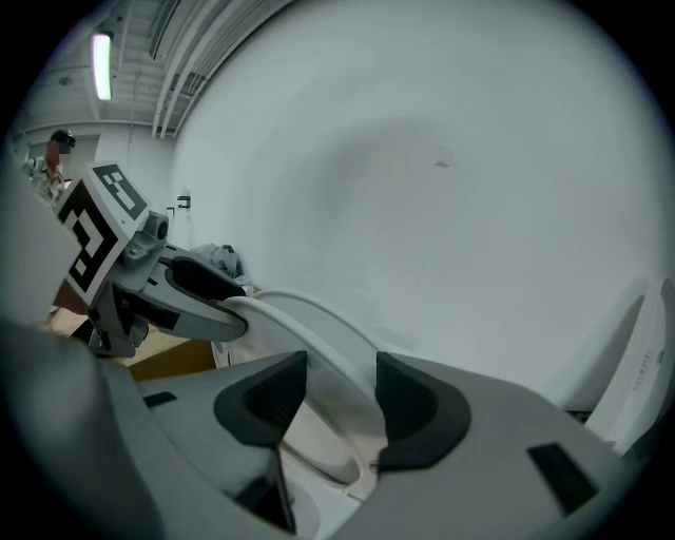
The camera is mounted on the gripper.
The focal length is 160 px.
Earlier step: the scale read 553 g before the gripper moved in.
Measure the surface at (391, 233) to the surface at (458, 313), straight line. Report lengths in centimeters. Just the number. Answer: 21.2
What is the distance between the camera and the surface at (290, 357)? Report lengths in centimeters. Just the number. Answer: 9.3
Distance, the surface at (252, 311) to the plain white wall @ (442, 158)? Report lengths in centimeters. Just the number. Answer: 39.0
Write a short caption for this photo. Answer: Wrist view of a gripper near a pale wall
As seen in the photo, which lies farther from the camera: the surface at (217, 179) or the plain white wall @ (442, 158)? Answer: surface at (217, 179)
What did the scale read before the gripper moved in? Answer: 553 g
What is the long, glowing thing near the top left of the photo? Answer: It is a ceiling light.
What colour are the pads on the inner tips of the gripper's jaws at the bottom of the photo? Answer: The pads are black.
